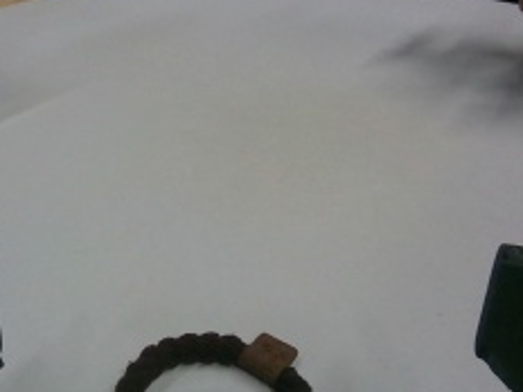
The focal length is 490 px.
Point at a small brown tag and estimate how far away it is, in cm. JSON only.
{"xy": [269, 354], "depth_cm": 15.9}
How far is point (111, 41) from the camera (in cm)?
38.5
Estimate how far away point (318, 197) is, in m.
0.236
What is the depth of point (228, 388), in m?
0.156
